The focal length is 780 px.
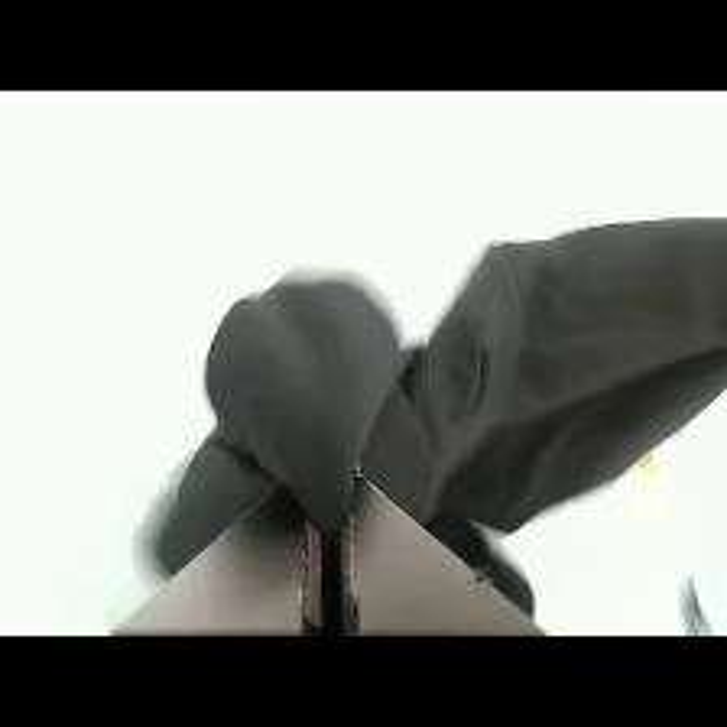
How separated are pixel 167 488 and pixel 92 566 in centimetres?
5.3

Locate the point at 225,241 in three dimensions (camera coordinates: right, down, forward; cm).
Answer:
(-6.1, -7.3, 42.1)

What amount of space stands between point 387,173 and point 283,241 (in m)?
0.095

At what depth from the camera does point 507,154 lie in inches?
22.79

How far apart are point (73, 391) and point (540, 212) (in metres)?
0.395

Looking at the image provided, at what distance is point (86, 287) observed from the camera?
0.372 meters

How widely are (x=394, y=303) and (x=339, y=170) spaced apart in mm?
93

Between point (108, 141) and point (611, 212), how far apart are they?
0.471m

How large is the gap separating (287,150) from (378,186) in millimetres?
74

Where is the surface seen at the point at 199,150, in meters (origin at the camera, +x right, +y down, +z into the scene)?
(-0.072, -0.117, 0.404)

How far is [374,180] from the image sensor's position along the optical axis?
490mm

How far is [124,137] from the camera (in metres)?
0.376

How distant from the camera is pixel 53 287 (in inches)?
14.24

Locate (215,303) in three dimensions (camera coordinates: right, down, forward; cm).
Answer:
(-6.6, -3.9, 42.1)

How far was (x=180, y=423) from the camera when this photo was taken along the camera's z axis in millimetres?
410

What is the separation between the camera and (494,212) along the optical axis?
0.573m

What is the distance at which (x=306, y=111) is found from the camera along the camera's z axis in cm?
44.8

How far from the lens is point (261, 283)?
43.9 cm

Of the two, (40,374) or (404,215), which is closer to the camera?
(40,374)
